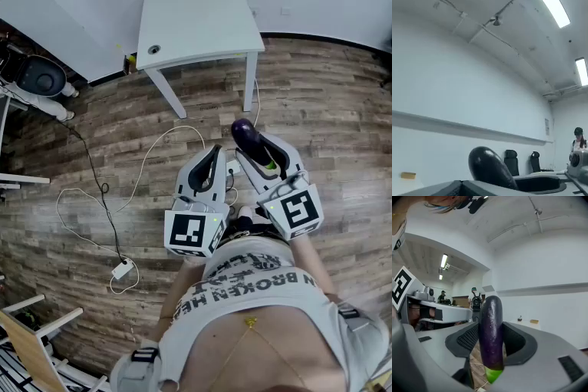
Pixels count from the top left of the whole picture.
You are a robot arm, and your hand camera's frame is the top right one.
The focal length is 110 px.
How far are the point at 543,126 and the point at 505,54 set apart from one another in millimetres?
2698

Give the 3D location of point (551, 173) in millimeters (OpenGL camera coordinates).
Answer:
(97, -105, -143)

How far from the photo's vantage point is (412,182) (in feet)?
2.493

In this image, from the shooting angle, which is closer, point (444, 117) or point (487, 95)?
point (444, 117)

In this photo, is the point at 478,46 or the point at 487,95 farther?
the point at 478,46

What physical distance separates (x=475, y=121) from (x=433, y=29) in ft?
5.950

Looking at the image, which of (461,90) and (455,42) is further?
(455,42)

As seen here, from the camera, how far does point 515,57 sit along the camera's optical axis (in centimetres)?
299.6

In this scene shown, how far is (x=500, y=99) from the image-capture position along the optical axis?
2.494 meters

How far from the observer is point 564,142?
13.576 ft

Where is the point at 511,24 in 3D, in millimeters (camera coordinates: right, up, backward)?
(498, 1563, -2391)

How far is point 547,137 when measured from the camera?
3.997 meters

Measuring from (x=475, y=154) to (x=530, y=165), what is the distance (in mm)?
3614

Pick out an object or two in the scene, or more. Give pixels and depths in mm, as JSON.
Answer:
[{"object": "eggplant", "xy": [488, 166], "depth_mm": 115}]

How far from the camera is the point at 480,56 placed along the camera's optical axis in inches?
99.21

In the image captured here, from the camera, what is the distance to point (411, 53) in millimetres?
1386

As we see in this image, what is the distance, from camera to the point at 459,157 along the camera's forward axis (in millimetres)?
1534

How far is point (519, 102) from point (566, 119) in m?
2.842
